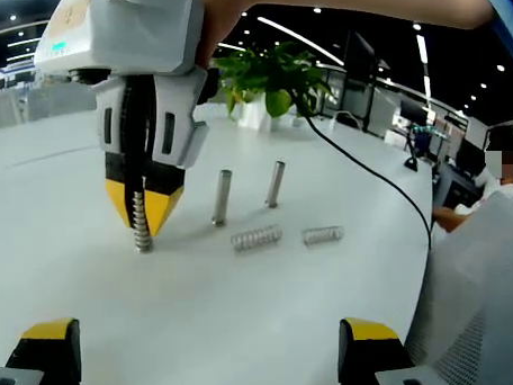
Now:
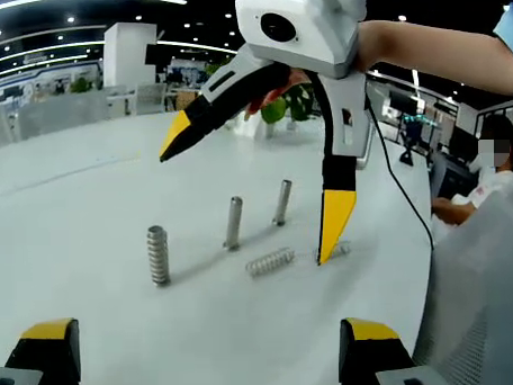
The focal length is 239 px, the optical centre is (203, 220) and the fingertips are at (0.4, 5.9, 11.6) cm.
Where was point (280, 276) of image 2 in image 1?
[267, 253]
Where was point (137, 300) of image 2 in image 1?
[126, 271]
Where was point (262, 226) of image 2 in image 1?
[254, 208]
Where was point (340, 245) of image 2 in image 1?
[332, 230]
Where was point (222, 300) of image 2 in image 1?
[204, 269]
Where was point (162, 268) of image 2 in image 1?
[146, 233]
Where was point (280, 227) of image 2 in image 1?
[272, 209]
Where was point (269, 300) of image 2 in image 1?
[255, 276]
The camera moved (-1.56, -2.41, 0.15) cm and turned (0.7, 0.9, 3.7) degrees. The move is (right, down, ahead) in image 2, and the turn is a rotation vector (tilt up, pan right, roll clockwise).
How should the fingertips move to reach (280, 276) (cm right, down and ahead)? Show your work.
Match in image 1: (267, 253)
Lens distortion: too large to triangulate
Depth ~ 21.9 cm
Right of the camera ~ 7.5 cm
Down from the camera ~ 5.4 cm
From the fingertips = (right, down, depth) - fingertips = (7.5, 5.4, 21.9) - (0.4, 5.9, 11.6) = (7.1, -0.5, 10.3) cm
Between the fingers? no
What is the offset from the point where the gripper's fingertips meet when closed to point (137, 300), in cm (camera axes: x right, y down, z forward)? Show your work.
Match in image 1: (126, 271)
Lens distortion: too large to triangulate
Depth ~ 19.0 cm
Right of the camera ~ -5.6 cm
Down from the camera ~ 6.8 cm
From the fingertips = (right, down, depth) - fingertips = (-5.6, 6.8, 19.0) - (0.4, 5.9, 11.6) = (-6.0, 0.9, 7.4) cm
Between the fingers? no
